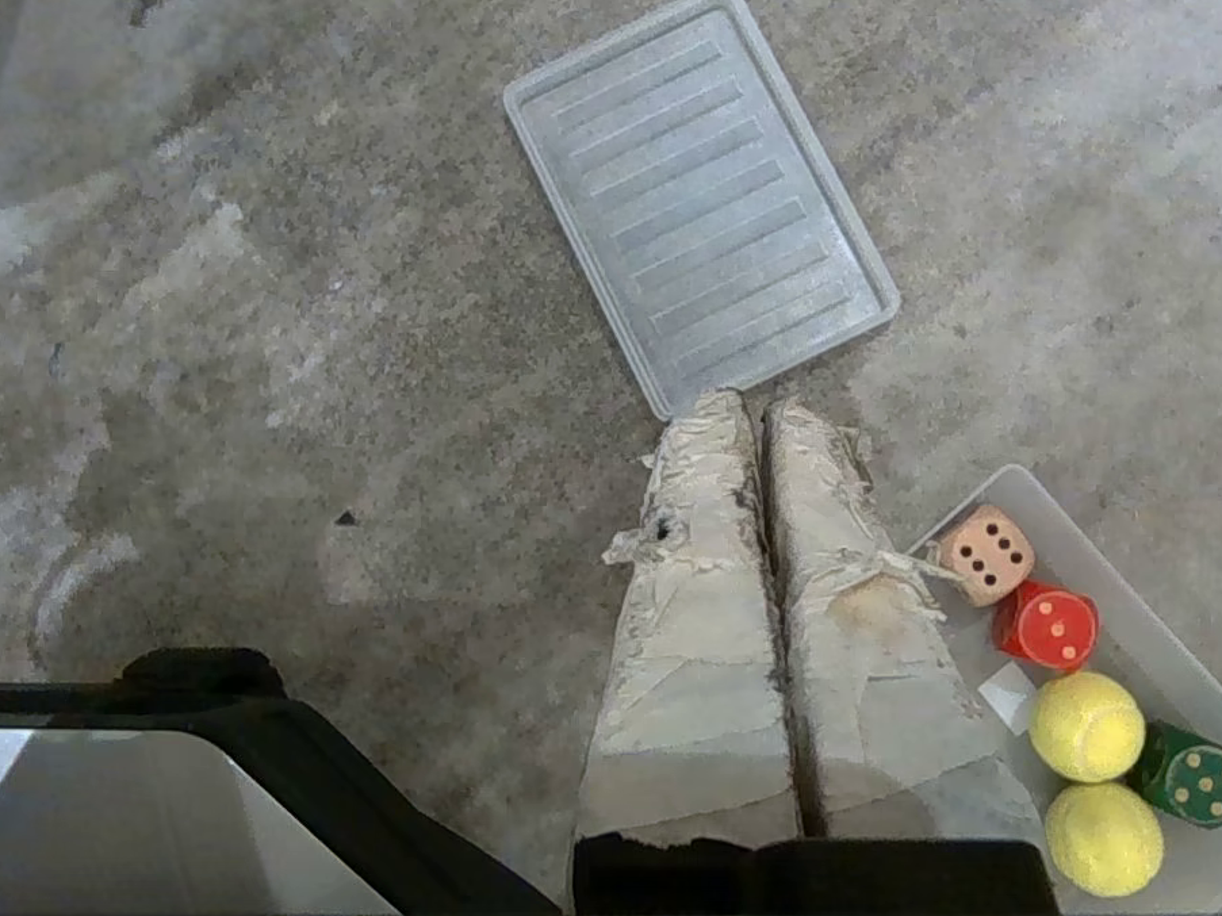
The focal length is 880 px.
If a scanner bar swept this photo starting at its right side, which would it pass over later, the brown wooden die at [985, 550] or the dark green die at [1191, 773]?
the brown wooden die
If this photo were mirrored horizontally, would the brown wooden die at [985, 550] appear to the right or left of the dark green die at [1191, 773]?
right
